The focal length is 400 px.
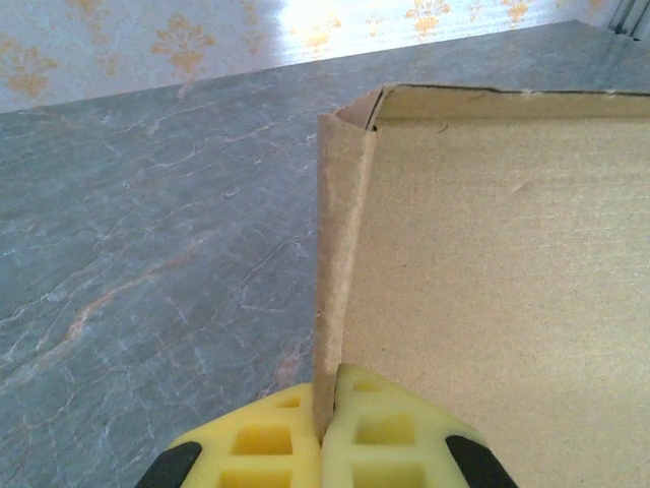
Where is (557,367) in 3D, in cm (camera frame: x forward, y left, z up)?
(12.2, -7.3, -3.8)

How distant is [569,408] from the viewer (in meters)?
0.127

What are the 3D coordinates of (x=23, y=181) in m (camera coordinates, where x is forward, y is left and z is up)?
(0.294, 0.220, 0.047)

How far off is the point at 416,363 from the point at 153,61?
0.400 metres

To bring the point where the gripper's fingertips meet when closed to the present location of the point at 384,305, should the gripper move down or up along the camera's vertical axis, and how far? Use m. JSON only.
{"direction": "up", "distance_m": 0.019}

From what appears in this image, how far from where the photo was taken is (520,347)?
118mm

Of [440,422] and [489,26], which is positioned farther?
[489,26]

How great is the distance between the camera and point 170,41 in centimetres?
38.5

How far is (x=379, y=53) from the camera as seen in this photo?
47.0 cm

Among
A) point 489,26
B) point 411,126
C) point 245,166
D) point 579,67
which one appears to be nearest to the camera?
point 411,126

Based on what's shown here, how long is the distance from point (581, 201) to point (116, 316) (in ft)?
0.700

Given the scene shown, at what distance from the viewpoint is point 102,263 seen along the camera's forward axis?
0.780 ft

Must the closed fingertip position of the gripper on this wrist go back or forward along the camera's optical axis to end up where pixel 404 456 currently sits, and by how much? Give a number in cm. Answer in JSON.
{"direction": "back", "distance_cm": 3.5}

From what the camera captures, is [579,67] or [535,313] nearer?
[535,313]

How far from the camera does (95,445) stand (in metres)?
0.166

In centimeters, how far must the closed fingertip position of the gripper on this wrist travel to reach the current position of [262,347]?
11.1

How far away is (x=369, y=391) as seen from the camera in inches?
3.16

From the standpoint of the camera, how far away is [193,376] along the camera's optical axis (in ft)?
0.616

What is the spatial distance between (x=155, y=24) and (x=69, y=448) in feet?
1.183

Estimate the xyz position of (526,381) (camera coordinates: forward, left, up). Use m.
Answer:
(0.121, -0.063, -0.042)

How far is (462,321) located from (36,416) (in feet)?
0.607

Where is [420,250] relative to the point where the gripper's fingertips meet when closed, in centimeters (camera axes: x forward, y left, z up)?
(1.0, -2.5, 3.3)

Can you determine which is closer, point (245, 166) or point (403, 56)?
point (245, 166)

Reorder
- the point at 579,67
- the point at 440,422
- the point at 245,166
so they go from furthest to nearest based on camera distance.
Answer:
the point at 579,67 → the point at 245,166 → the point at 440,422

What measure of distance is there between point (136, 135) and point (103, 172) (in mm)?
54

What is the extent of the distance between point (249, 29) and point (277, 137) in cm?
15.2

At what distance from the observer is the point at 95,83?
1.257 ft
